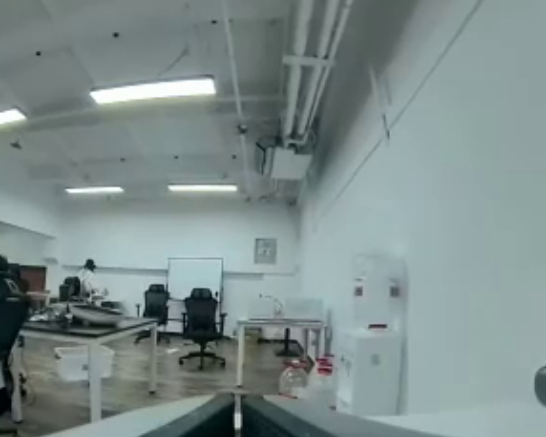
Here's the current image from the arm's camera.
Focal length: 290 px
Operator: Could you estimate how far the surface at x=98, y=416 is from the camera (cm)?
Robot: 137 centimetres
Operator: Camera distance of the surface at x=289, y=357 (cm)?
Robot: 428 centimetres
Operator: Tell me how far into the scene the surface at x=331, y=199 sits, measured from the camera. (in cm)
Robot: 351 centimetres
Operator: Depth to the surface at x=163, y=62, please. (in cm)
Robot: 306 centimetres
